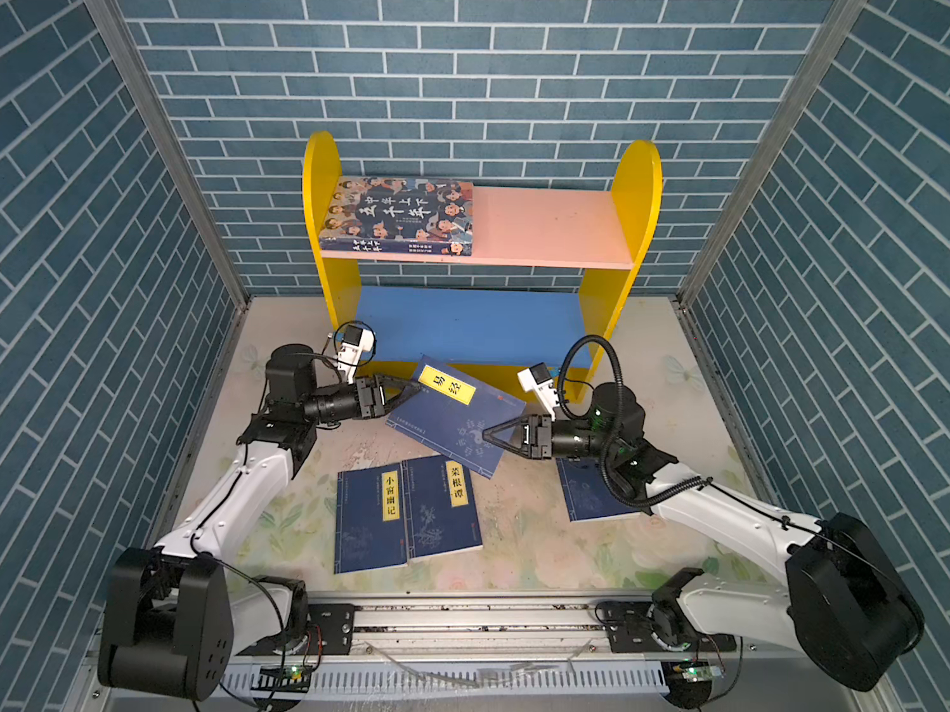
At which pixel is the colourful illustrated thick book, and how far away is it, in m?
(360, 215), 0.757 m
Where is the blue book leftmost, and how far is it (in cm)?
(370, 526), 85.2 cm
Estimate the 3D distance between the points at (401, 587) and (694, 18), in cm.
108.9
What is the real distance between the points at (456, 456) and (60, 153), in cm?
74.5
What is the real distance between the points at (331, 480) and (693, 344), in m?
0.932
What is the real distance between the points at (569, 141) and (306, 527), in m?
0.917
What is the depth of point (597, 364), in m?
0.923
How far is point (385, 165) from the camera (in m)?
0.998
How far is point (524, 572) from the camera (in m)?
0.812
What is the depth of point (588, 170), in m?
1.005
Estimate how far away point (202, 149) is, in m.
0.971
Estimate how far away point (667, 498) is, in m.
0.580
